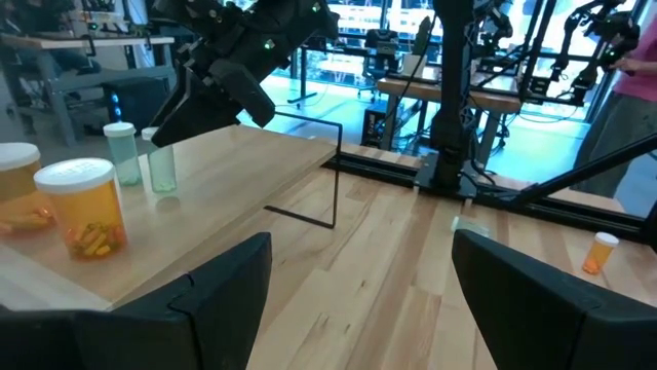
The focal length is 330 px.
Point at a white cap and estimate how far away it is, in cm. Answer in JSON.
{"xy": [76, 175], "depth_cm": 22.4}
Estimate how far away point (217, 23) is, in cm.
28.6
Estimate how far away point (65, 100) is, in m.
2.82
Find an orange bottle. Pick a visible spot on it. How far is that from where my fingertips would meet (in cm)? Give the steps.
Where the fingertips would meet: at (362, 246), depth ≈ 11.0 cm
Orange bottle: at (606, 242), depth ≈ 48.8 cm
Ahead = object depth − fingertip depth = 48.8 − 11.0 = 37.8 cm
Right of the fingertips ≈ 39.7 cm
Down from the fingertips ≈ 6.1 cm
Distance = √(ahead² + right² + down²) = √(37.8² + 39.7² + 6.1²) = 55.2 cm
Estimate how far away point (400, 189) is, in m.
0.72
